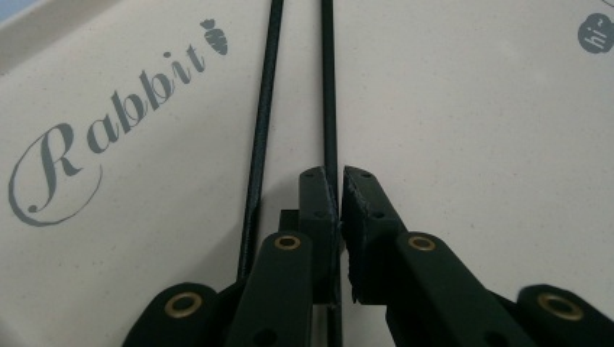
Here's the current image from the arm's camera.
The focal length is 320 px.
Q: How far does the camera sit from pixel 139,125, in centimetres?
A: Estimated at 12.2 centimeters.
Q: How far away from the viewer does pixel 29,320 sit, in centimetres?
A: Estimated at 9.6 centimeters.
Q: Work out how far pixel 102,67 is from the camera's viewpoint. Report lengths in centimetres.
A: It's about 12.8 centimeters away.
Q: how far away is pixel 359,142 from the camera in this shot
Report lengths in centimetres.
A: I'd estimate 12.9 centimeters.
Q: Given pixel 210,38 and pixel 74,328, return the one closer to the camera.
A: Pixel 74,328 is closer to the camera.
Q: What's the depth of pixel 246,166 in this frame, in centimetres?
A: Roughly 12.1 centimeters from the viewpoint.
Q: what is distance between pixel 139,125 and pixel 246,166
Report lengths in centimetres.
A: ~4.5 centimeters
